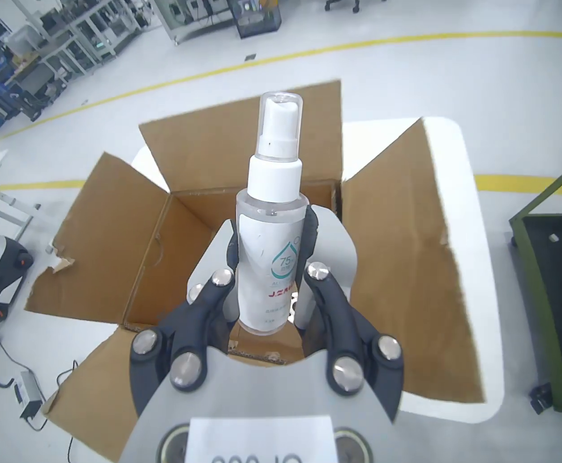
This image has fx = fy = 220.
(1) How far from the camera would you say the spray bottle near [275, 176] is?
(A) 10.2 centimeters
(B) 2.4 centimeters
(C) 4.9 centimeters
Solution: (A) 10.2 centimeters
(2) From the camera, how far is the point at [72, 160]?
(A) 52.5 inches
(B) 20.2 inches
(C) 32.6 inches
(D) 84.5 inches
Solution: (D) 84.5 inches
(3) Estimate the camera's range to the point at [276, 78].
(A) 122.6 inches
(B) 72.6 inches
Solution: (B) 72.6 inches
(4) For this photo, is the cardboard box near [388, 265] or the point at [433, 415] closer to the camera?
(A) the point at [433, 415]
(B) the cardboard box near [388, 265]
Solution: (B) the cardboard box near [388, 265]
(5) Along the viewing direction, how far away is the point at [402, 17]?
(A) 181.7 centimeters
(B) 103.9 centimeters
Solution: (A) 181.7 centimeters
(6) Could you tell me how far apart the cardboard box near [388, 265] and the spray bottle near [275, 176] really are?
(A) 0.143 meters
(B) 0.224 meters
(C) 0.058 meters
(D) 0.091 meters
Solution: (A) 0.143 meters
